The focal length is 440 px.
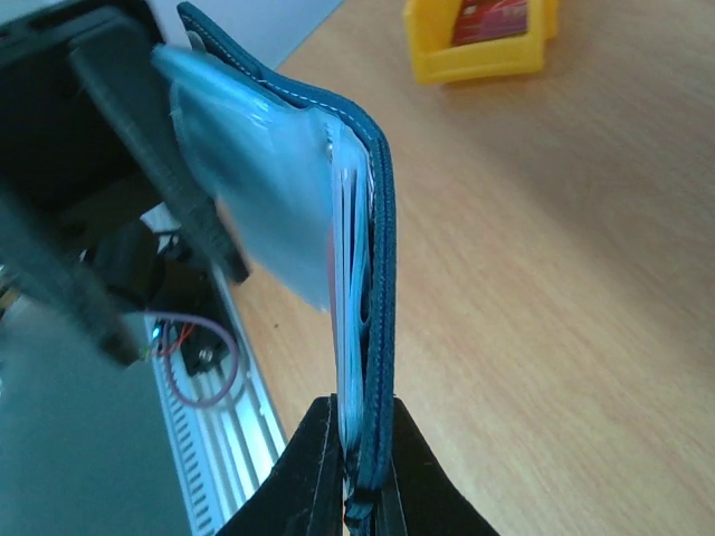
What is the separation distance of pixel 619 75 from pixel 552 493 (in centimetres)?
32.8

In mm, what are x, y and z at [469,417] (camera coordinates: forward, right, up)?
(329, 87, -114)

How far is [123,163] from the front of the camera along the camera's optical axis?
6.18 inches

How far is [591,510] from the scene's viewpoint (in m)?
0.273

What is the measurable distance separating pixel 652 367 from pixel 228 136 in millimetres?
297

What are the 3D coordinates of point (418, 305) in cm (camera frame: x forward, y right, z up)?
(38.1, 5.5, -3.5)

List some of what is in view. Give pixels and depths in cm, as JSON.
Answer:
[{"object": "table", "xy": [558, 280], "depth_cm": 33.0}]

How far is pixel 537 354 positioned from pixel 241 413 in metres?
0.286

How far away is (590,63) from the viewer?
0.377 metres

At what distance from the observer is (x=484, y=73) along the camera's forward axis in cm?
39.7

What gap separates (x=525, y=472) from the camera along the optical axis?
0.298 meters

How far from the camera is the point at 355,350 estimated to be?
0.247 feet

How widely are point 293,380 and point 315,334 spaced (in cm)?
4.8

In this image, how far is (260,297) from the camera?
480mm

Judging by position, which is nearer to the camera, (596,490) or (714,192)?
(596,490)

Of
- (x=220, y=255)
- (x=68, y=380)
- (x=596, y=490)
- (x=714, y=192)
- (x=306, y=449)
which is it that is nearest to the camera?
(x=306, y=449)

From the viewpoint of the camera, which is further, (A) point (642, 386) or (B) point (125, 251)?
(B) point (125, 251)

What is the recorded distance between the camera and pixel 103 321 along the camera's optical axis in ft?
0.323
